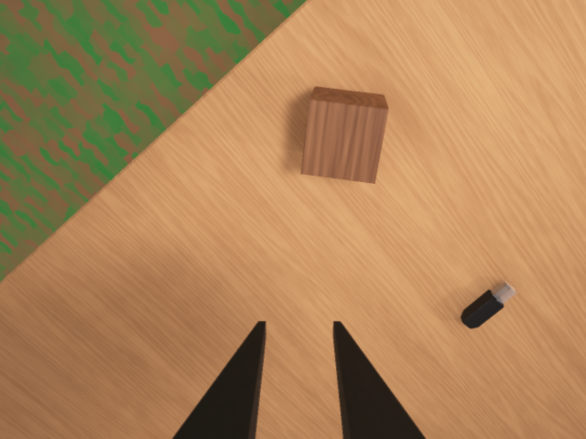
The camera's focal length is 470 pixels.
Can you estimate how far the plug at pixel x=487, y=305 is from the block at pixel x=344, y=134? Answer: 19.6cm
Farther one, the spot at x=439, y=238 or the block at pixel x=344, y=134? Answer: The spot at x=439, y=238
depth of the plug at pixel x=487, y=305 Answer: 38.4cm
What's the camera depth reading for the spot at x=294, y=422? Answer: 48.5cm
